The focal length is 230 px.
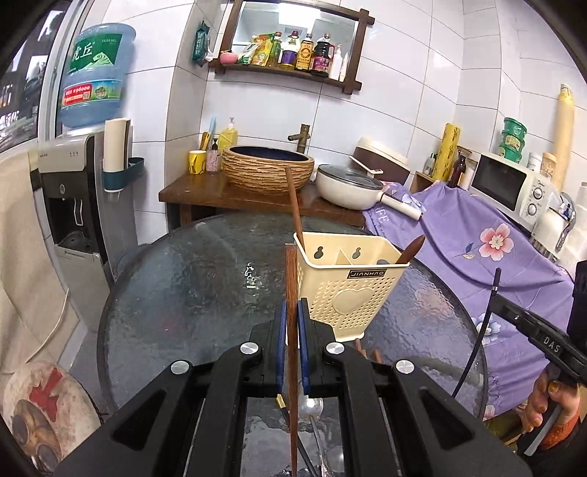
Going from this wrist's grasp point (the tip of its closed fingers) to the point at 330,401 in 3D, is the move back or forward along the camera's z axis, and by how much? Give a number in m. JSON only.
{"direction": "forward", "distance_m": 0.108}

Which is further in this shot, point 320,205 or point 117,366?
point 320,205

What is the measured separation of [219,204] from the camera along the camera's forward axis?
2.478 ft

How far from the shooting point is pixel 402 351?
12.65 inches

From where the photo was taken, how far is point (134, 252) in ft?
2.58

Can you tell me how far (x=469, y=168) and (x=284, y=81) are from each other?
1053 mm

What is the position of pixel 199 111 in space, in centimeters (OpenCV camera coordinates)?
(-46.9, -67.7, 90.8)

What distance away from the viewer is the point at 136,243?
2.828ft

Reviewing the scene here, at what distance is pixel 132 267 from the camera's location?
0.37m

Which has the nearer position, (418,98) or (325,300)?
(325,300)

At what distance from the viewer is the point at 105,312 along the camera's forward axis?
0.26 m

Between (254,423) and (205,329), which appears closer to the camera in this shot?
(254,423)

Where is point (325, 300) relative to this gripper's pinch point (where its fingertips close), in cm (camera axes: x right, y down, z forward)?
(3.8, 2.7, 12.5)

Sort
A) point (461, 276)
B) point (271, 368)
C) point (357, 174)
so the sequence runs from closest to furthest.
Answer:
point (271, 368) → point (461, 276) → point (357, 174)

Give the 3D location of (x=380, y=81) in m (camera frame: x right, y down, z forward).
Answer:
(0.475, -0.903, 0.915)

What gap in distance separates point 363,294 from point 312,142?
1028 millimetres

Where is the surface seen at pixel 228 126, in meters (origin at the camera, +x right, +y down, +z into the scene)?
(-0.334, -0.617, 1.004)

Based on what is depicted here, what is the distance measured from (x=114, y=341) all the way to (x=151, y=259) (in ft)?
0.68

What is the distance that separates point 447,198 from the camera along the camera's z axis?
90.9 centimetres

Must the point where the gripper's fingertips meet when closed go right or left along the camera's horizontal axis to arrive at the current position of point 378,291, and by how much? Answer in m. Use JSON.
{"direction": "right", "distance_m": 0.111}

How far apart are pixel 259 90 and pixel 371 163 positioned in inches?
26.14

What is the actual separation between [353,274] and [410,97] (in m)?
1.30

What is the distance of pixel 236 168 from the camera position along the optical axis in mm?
763

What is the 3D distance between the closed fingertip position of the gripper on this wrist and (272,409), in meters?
0.18

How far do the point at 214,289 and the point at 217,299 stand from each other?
2.7 centimetres

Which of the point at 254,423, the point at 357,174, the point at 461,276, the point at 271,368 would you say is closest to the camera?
the point at 271,368

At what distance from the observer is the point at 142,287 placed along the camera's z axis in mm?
336
